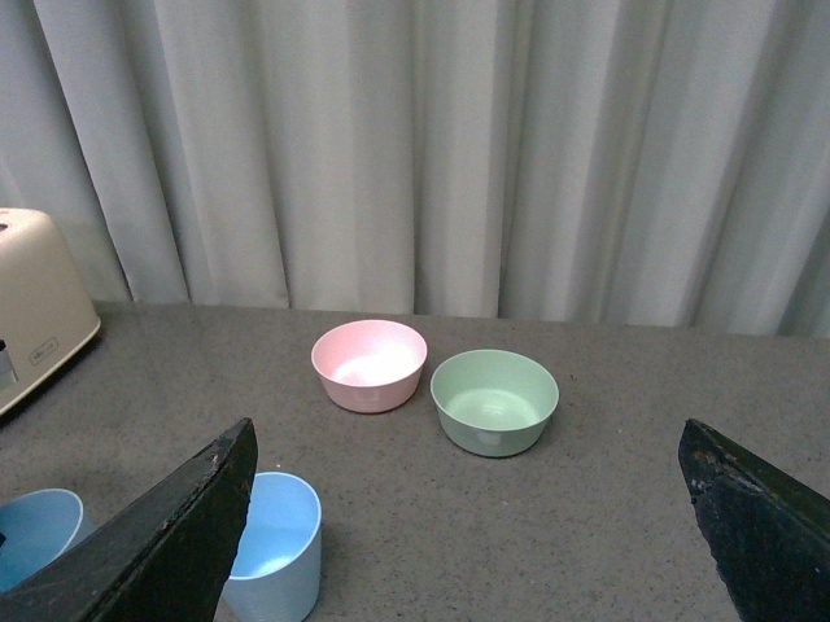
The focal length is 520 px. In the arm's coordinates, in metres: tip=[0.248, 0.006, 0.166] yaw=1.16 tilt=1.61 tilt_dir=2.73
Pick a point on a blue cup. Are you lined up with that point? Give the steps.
Blue cup: pixel (44, 524)
Going straight down, the gripper lands: below the image
Error right in the image ~ -0.257 m
Error up in the image ~ 0.151 m
Image right, in the arm's axes = (cos(yaw), sin(yaw)) = (cos(1.16), sin(1.16)) = (0.399, 0.917)
Image up, in the arm's axes = (-sin(yaw), cos(yaw)) = (-0.917, 0.399)
Move = error right * image right + error up * image up = -0.257 * (0.399, 0.917) + 0.151 * (-0.917, 0.399) = (-0.241, -0.175) m
Goal = tip + move = (0.248, 0.006) + (-0.241, -0.175) = (0.007, -0.169) m
Distance to move = sqrt((-0.241)**2 + (-0.175)**2) = 0.298 m
Lined up (within 0.02 m)? 0.298 >= 0.02, so no
